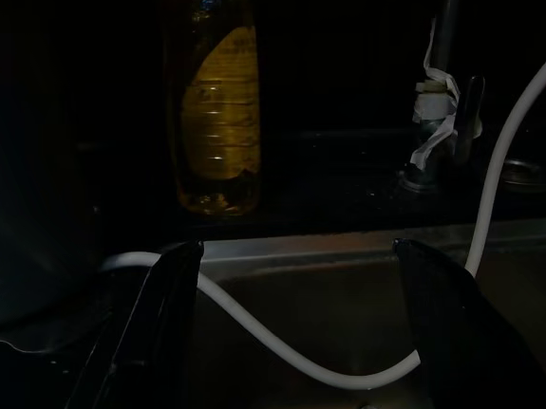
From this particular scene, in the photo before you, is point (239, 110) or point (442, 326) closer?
point (442, 326)

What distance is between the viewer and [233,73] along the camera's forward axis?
311 mm

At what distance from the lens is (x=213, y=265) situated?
0.313 metres

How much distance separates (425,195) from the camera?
0.369m

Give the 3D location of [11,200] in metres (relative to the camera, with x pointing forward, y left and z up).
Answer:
(0.192, 0.134, 0.002)

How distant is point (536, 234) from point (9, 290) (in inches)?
16.16

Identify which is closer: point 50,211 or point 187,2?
point 50,211

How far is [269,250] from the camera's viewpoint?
12.78 inches

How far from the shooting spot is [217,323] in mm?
298

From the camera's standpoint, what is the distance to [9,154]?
184 millimetres

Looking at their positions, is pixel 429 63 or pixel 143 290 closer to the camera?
pixel 143 290

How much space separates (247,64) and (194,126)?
0.071 m

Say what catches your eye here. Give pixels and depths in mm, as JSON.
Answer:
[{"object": "tap", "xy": [433, 96], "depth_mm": 330}, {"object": "white hose", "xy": [346, 381], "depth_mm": 312}]

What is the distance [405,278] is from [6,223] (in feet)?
0.644

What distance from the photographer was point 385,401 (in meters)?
0.392

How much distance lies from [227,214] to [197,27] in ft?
0.518

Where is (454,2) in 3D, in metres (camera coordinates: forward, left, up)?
(0.297, -0.143, 0.160)

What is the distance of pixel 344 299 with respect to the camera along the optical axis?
0.337 metres
